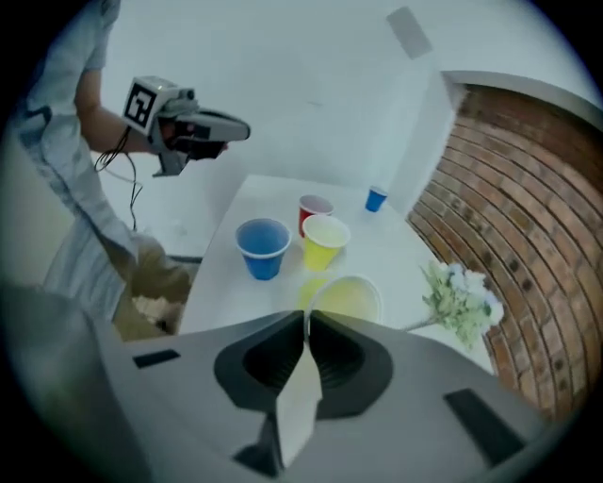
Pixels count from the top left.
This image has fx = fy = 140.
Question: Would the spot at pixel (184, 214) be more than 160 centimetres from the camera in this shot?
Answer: No.

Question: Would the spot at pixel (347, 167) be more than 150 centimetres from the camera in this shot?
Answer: No.

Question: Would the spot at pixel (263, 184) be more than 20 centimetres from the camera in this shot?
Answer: Yes.

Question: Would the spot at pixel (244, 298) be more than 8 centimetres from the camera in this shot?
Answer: Yes.

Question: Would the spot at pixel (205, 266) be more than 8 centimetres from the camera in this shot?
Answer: Yes.

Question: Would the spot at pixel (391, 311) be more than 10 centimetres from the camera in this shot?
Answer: Yes.

